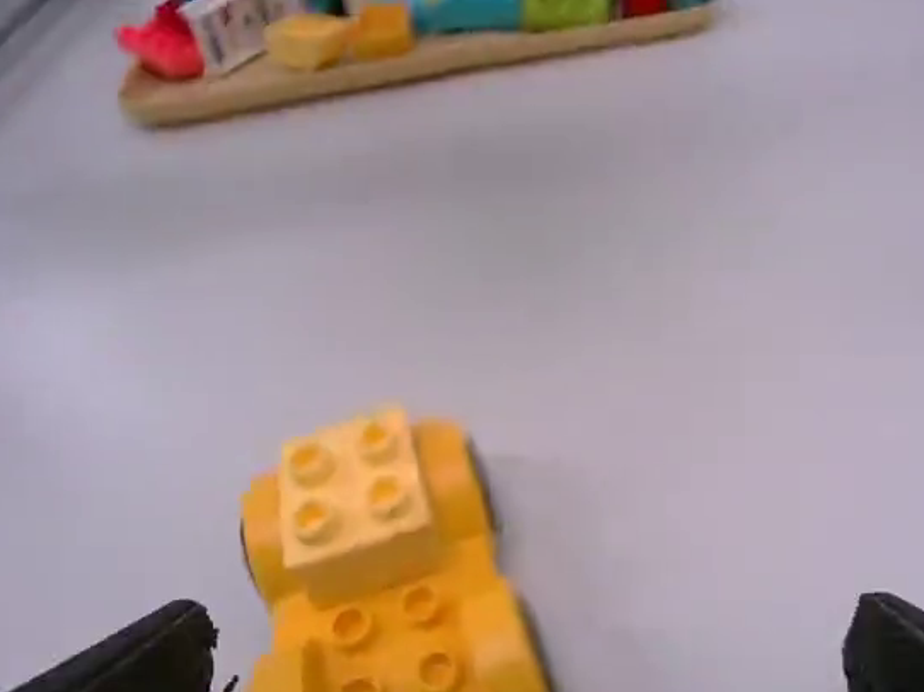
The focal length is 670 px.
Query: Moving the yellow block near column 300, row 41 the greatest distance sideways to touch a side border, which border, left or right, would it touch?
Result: right
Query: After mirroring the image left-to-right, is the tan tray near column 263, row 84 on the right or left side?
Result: right
